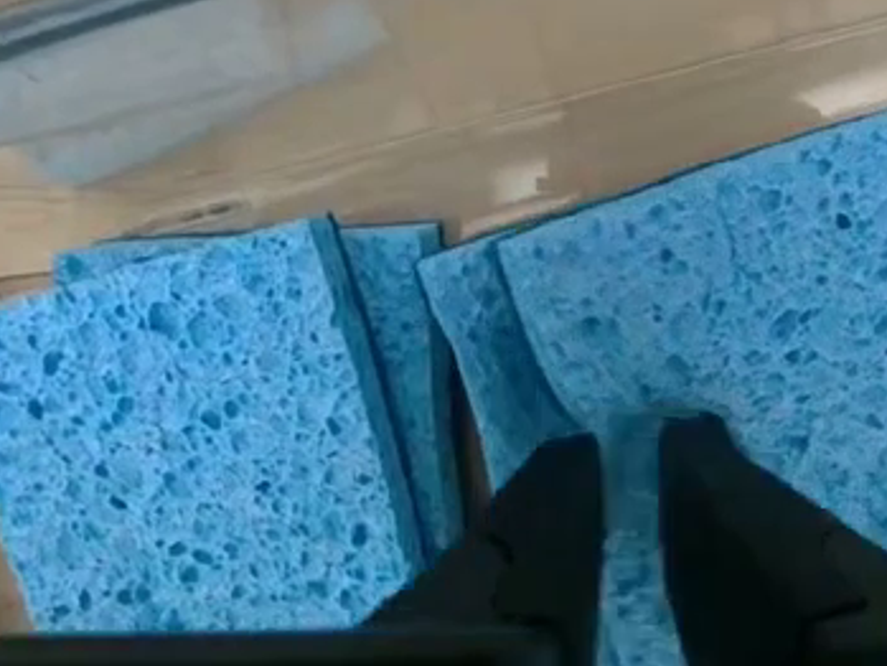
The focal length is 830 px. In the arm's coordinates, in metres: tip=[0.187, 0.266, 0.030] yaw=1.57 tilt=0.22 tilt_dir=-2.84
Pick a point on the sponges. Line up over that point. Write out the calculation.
Sponges: at (484, 410)
Where the gripper would land: (614, 380)
Error right in the picture: about -0.018 m
Error up in the picture: about 0.003 m
Picture right, in the arm's axes = (cos(yaw), sin(yaw)) = (cos(1.57), sin(1.57)) = (0.001, 1.000)
Picture up, in the arm's axes = (-sin(yaw), cos(yaw)) = (-1.000, 0.001)
Move = error right * picture right + error up * picture up = -0.018 * (0.001, 1.000) + 0.003 * (-1.000, 0.001) = (-0.003, -0.018) m
Goal = tip + move = (0.187, 0.266) + (-0.003, -0.018) = (0.184, 0.248) m
Distance to move = sqrt((-0.003)^2 + (-0.018)^2) = 0.018 m
Lined up before moving (within 0.02 m)? 0.018 < 0.02, so yes
